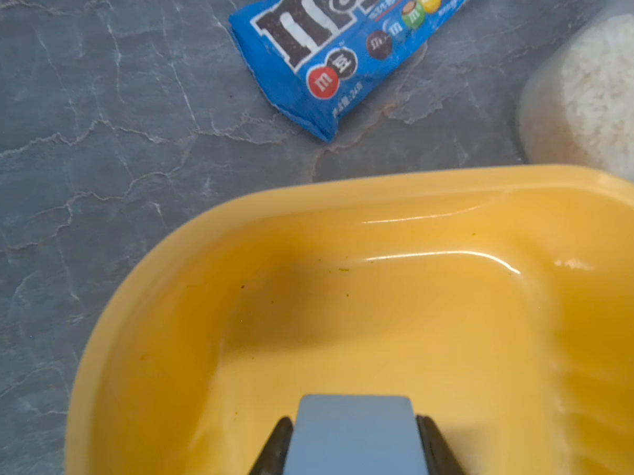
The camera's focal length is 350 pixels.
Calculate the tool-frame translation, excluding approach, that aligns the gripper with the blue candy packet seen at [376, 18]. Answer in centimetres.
Right 0.9 centimetres and up 9.4 centimetres.
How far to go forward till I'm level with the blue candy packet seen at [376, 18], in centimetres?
About 10.4 centimetres.
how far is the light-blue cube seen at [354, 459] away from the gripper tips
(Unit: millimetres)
About 22 millimetres.
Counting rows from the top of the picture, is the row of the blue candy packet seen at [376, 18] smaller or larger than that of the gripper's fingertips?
Smaller.
